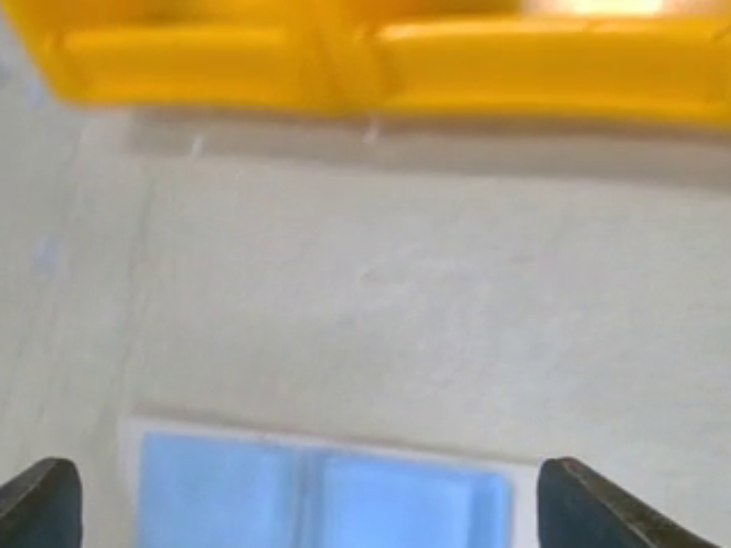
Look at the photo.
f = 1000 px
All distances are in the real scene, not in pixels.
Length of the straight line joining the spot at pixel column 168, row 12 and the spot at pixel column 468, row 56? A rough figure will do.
Roughly 15 cm in a straight line.
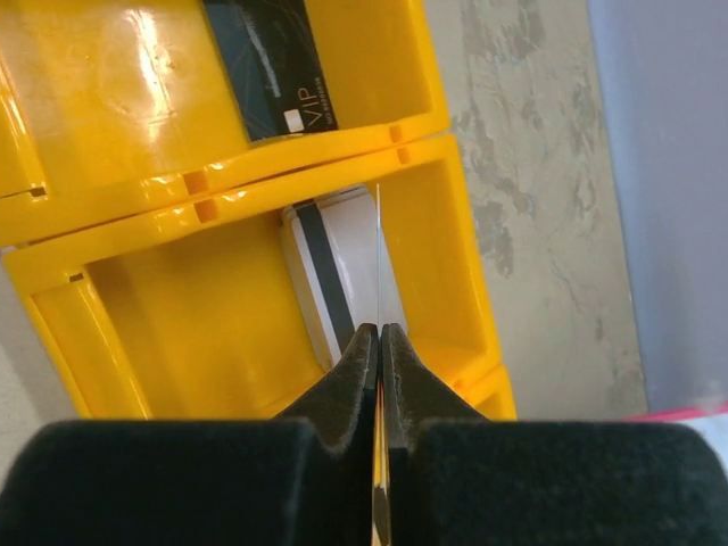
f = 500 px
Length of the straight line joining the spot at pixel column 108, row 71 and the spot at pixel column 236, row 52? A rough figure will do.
Roughly 6 cm in a straight line.
